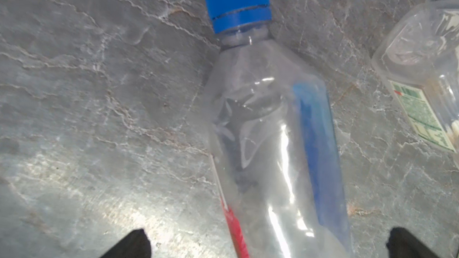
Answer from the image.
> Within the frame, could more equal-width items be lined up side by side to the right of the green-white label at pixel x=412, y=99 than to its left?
no
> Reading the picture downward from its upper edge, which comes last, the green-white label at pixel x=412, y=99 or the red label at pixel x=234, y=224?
the red label
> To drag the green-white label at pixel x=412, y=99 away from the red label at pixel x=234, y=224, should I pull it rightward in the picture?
yes
